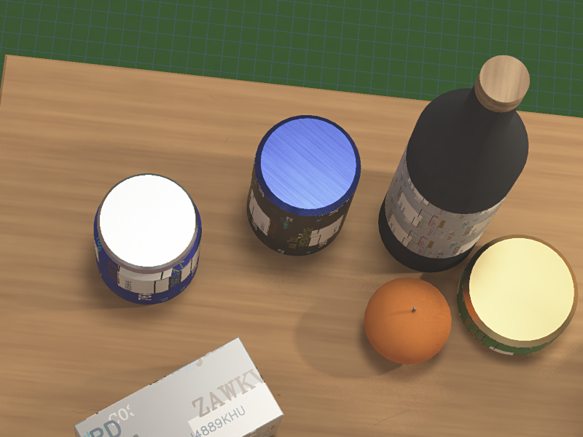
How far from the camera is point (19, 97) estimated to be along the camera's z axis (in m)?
1.360

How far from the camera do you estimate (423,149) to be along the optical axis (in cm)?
116.6

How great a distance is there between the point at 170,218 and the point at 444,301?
0.681ft

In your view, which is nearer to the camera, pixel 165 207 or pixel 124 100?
pixel 165 207

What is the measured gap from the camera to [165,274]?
1251 millimetres

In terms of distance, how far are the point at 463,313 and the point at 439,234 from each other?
9.6cm

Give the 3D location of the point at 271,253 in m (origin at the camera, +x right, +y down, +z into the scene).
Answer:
(-0.015, 0.026, 1.340)

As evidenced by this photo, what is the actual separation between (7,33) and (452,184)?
113.8 centimetres

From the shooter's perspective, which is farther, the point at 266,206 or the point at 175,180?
the point at 175,180

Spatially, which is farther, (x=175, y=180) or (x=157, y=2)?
(x=157, y=2)

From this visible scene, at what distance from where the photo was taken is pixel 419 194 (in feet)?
3.953

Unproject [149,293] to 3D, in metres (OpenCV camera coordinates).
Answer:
(-0.101, 0.054, 1.286)

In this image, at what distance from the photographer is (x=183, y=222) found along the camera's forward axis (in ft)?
4.081

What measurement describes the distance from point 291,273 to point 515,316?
0.551 feet

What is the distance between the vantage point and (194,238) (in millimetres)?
1243

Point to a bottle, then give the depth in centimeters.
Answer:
(457, 169), 115.1 centimeters

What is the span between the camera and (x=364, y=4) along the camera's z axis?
2235 mm

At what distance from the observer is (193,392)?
4.044 feet
